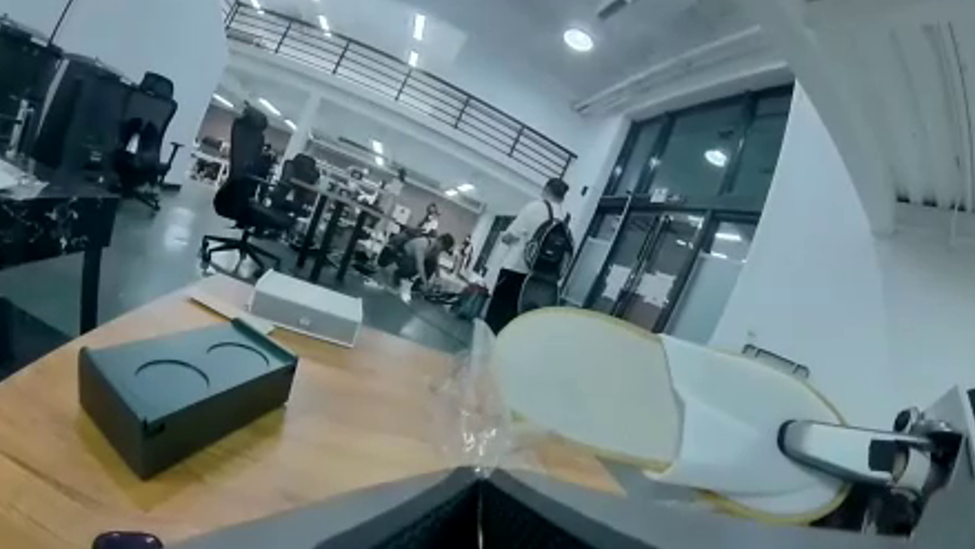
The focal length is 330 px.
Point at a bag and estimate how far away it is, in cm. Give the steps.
Location: (551, 243)
Endpoints: (537, 277), (563, 218)
Span in the image = √((563 - 537)² + (277 - 218)²) = 64 px
Actual span ≈ 49.2 cm
Depth = focal length · actual span / span in the image = 330 · 49.2 / 64 = 253.7 cm
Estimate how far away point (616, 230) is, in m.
5.307
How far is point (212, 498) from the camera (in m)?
0.266
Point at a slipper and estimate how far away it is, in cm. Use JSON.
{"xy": [560, 354], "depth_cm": 25.2}
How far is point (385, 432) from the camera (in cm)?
52.7
